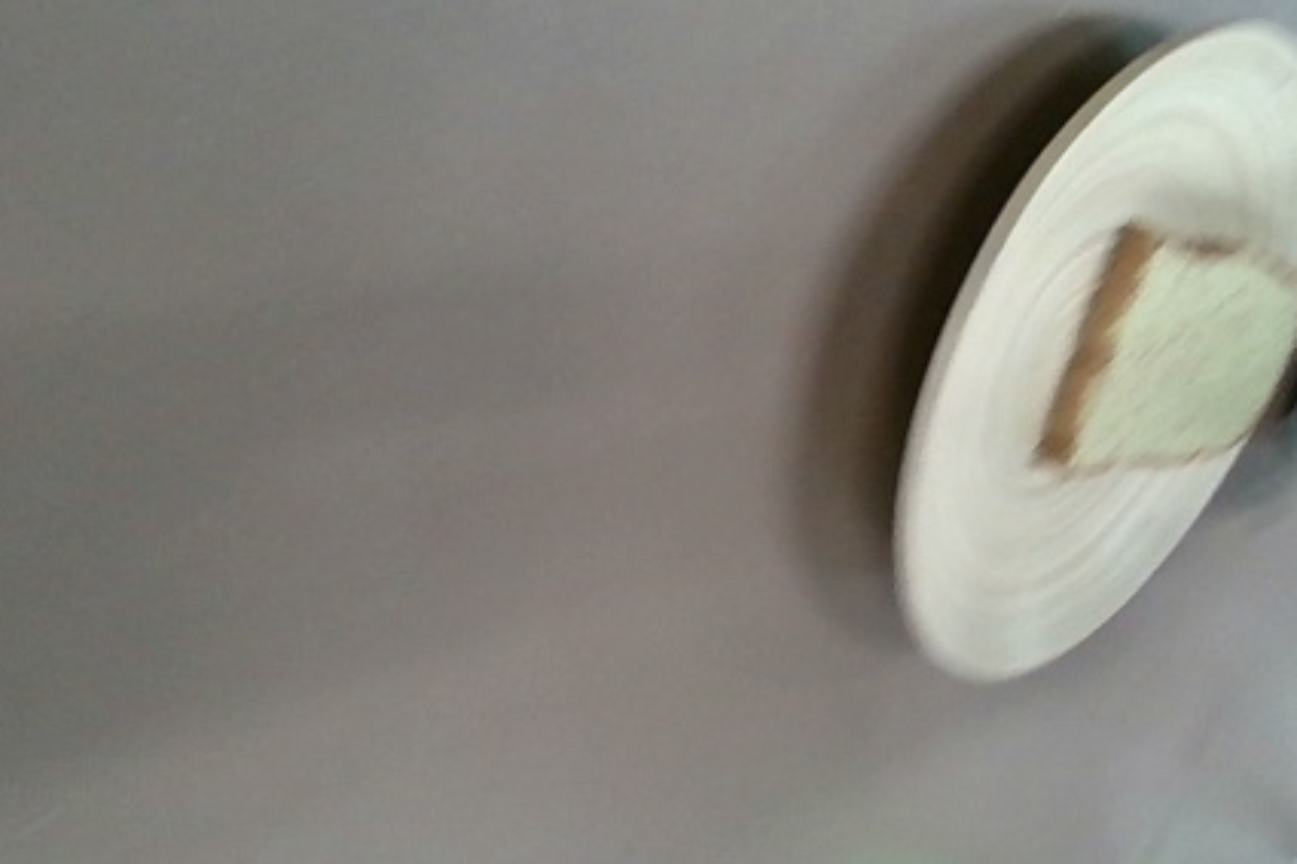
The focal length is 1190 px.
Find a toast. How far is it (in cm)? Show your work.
Pixel: (1176, 349)
Endpoints: (1140, 464), (1219, 249)
Apparent span = √((1219 − 1140)² + (464 − 249)²) = 229 px
Actual span ≈ 10.7 cm
Distance from the camera = focal length × actual span / apparent span = 1190 × 10.7 / 229 = 55.6 cm
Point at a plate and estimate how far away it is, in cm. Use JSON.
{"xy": [1023, 535], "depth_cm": 57.3}
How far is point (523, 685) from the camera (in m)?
0.42
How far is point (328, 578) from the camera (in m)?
0.35
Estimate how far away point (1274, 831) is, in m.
1.32
